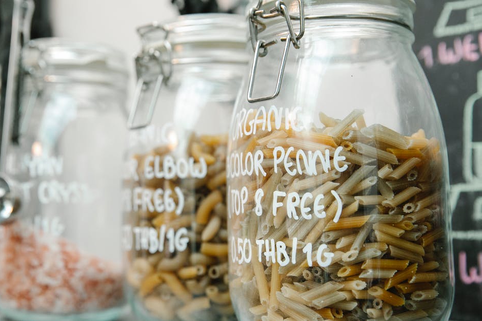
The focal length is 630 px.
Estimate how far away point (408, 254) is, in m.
0.373
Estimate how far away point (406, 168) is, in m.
0.381
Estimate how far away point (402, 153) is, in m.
0.385
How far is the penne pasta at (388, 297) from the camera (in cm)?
36.7
